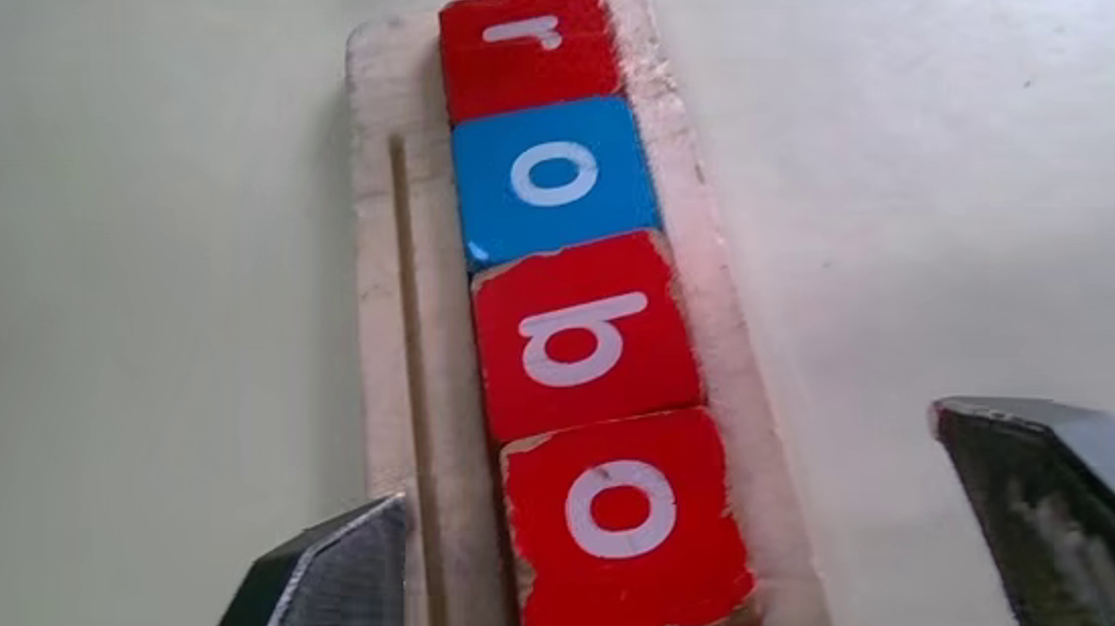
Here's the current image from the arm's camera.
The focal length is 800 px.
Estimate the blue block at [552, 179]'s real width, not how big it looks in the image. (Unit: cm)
That'd be about 3.1 centimeters.
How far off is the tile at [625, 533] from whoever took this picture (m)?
Somewhere near 0.104 meters.
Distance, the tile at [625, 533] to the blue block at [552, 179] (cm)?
Estimated: 6.1 centimeters.
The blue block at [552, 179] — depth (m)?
The camera is 0.129 meters from the blue block at [552, 179].
